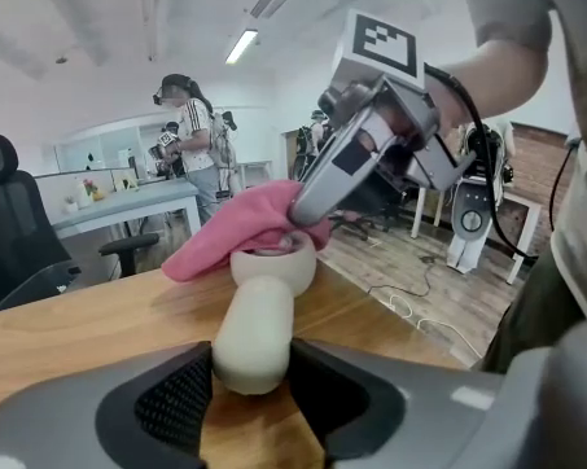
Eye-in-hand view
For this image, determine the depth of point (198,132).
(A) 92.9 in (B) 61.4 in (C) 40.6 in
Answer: (C) 40.6 in
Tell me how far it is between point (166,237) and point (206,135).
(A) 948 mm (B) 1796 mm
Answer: (B) 1796 mm
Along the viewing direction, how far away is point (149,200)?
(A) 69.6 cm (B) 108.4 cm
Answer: (A) 69.6 cm
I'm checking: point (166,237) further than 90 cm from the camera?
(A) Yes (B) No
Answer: (A) Yes
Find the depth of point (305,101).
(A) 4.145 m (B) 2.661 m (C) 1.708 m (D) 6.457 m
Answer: (A) 4.145 m
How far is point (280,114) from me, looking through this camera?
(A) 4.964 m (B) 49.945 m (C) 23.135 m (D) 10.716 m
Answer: (A) 4.964 m
